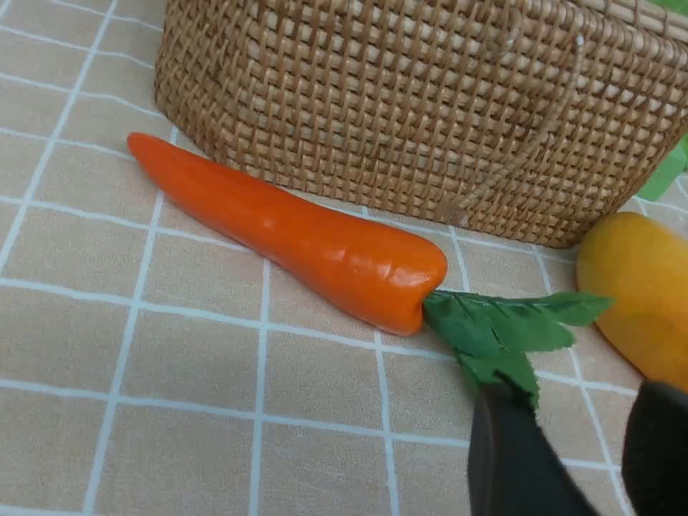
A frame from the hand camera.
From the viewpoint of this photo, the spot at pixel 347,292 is 25.3 centimetres away.
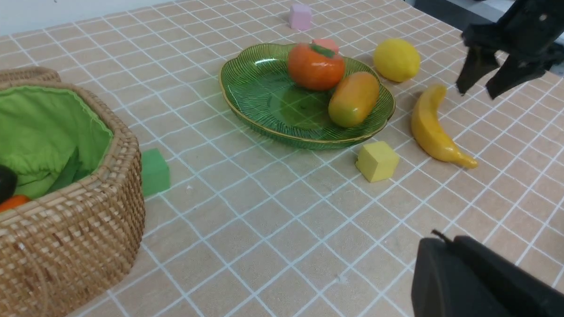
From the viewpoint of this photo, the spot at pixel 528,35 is 47.7 centimetres away.
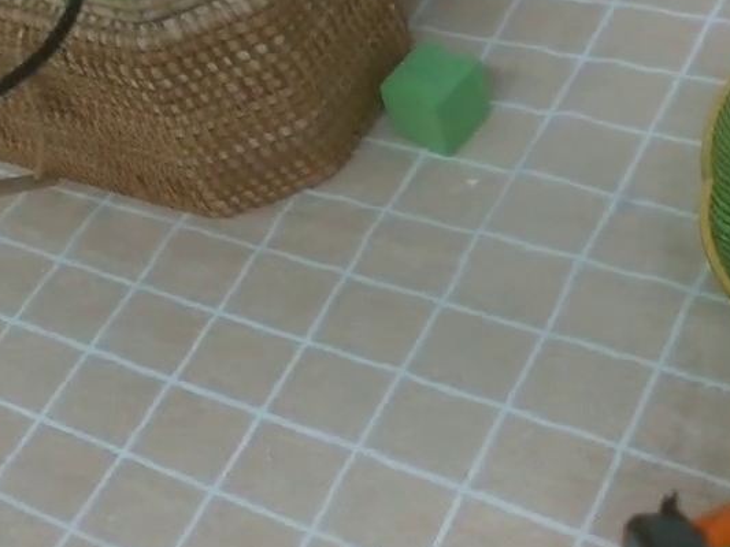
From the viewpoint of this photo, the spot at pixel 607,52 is 61.8 centimetres away.
